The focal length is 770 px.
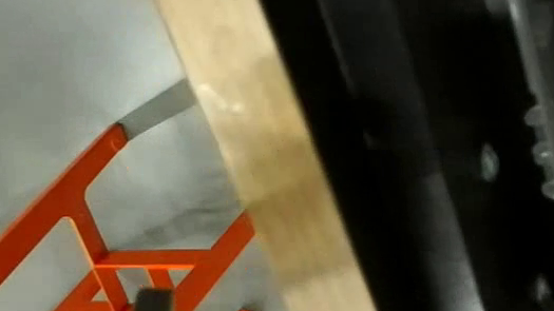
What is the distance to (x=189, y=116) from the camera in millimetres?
1175

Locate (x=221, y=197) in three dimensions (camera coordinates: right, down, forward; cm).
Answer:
(-8.9, 6.7, 122.2)

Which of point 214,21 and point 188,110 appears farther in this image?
point 188,110

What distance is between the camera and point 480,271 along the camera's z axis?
0.160m

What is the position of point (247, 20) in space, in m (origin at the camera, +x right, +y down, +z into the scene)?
(-0.005, -0.023, 0.136)

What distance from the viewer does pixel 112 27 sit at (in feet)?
3.796

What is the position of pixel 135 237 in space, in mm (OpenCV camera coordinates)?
(-246, 143, 1331)

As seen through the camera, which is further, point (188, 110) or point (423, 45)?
point (188, 110)

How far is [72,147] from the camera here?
129.8cm

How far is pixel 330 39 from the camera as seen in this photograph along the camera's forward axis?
0.149 metres

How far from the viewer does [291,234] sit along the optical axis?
0.152m

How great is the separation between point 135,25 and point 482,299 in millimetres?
1035

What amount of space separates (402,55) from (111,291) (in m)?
1.047

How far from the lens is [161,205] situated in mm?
1276

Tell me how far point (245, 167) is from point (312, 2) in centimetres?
3.3

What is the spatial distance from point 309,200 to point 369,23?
3.4 cm

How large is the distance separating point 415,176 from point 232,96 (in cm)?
3.9

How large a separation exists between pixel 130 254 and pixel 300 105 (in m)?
1.003

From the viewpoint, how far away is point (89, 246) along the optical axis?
110.6 cm

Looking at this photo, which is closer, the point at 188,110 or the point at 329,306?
the point at 329,306

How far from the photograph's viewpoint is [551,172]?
0.601 ft
